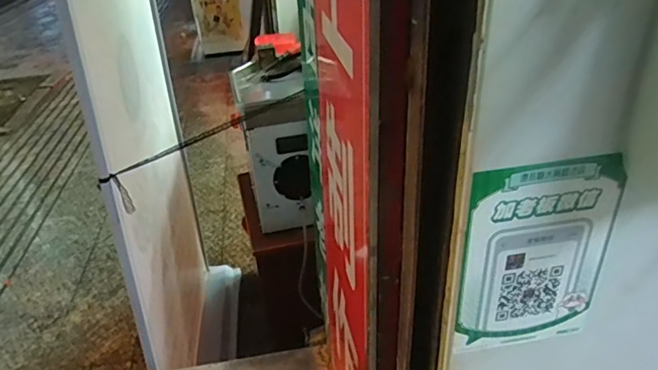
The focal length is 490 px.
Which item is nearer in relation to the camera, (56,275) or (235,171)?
(56,275)

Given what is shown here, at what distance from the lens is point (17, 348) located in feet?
5.748

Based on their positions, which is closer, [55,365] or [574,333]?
[574,333]

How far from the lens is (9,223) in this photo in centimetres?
244.8

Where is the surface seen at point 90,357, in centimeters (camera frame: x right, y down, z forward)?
(-83.3, 60.1, 171.2)

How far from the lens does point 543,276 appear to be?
20.75 inches

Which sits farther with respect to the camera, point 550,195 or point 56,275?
point 56,275

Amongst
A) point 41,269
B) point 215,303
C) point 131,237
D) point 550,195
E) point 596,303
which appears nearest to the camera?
point 550,195

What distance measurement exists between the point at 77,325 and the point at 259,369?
141.8 cm

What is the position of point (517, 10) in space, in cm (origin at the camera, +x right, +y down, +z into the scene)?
(15.8, -14.7, 41.5)

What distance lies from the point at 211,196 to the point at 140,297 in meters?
1.598

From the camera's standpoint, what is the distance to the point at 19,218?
2.463 m

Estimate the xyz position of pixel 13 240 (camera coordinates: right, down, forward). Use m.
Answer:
(-1.494, 0.261, 2.313)

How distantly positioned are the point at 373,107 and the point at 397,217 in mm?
131

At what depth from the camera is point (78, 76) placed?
0.750 meters

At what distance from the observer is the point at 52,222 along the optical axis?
7.863ft

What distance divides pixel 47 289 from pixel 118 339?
481 mm

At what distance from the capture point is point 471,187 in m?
0.448

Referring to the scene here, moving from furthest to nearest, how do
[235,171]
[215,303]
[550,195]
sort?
1. [235,171]
2. [215,303]
3. [550,195]

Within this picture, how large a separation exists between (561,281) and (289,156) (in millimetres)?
943

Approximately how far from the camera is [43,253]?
7.250 feet

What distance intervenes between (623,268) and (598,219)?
0.276 ft

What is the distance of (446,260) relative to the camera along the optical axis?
505 millimetres
